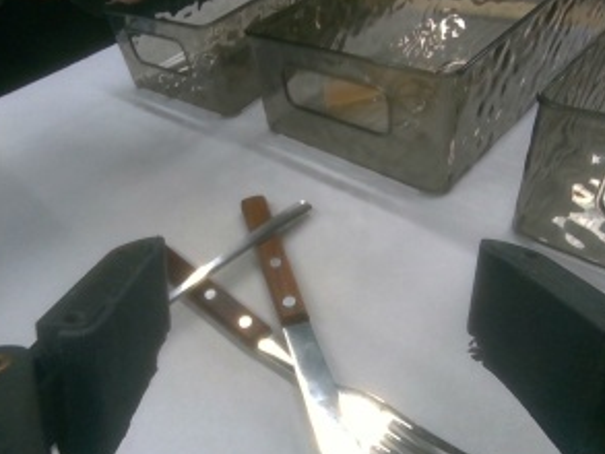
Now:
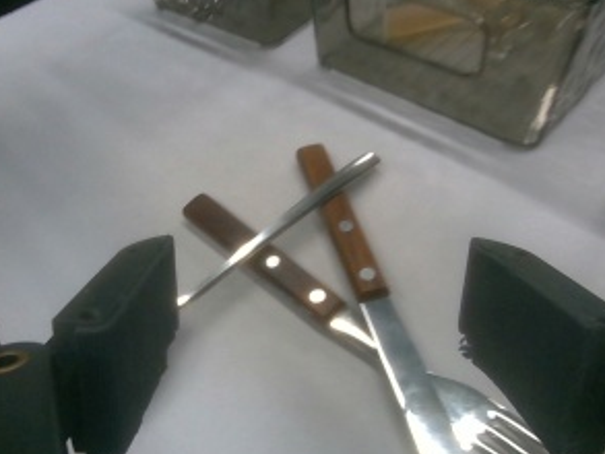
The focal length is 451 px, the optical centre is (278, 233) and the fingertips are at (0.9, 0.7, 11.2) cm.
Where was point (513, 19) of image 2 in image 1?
[406, 89]
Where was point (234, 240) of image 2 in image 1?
[180, 277]
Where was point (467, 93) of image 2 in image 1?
[386, 150]
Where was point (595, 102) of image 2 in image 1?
[500, 155]
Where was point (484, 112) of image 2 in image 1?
[402, 165]
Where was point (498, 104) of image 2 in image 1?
[411, 158]
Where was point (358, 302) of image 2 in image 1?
[281, 326]
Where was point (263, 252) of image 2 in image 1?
[203, 287]
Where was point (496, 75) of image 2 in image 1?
[402, 133]
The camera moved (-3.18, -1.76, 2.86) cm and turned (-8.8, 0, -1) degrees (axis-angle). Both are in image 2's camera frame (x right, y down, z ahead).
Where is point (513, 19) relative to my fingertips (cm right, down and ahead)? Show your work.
Same point in image 1: (406, 89)
Lens distortion: small
Corrected for the turn = (406, 89) rotated by (8.8, 0, 1) degrees = (417, 11)
Parallax in x = 417 - 513 = -96 px
Pixels from centre = 417 - 278 = 139 px
Depth = (focal length * move right - pixels from centre * move ahead) / parallax = (451 * (-3.18) - 139 * 2.86) / (-96) = (-1434.18 - 397.54) / (-96) = -1831.72 / (-96) = 19.1 cm
Right of the camera: about 10.1 cm
Down from the camera: about -9.2 cm
From the fingertips = (right, down, depth) - fingertips = (10.1, -9.2, 19.1) - (0.9, 0.7, 11.2) = (9.2, -9.9, 7.9) cm
Between the fingers? no
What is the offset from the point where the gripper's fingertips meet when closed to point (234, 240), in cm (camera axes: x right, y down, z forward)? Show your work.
Same point in image 1: (180, 277)
Lens distortion: small
Corrected for the turn = (180, 277) rotated by (8.8, 0, 1) degrees = (180, 206)
Parallax in x = 180 - 234 = -54 px
Pixels from centre = 180 - 278 = -98 px
Depth = (focal length * move right - pixels from centre * move ahead) / parallax = (451 * (-3.18) - (-98) * 2.86) / (-54) = (-1434.18 - (-280.28)) / (-54) = -1153.9 / (-54) = 21.4 cm
Right of the camera = (x - centre x) * depth / focal length = (234 - 278) * 21.4 / 451 = -2.1 cm
Down from the camera = (y - centre y) * depth / focal length = (240 - 233) * 21.4 / 451 = 0.3 cm
From the fingertips = (right, down, depth) - fingertips = (-2.1, 0.3, 21.4) - (0.9, 0.7, 11.2) = (-3.0, -0.4, 10.2) cm
Between the fingers? no
